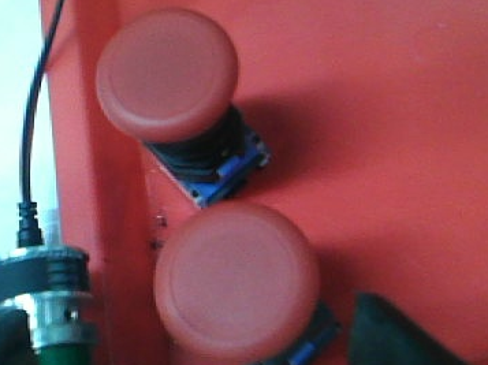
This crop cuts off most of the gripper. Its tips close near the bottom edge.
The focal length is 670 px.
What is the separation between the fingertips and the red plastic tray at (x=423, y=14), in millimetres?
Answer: roughly 180 millimetres
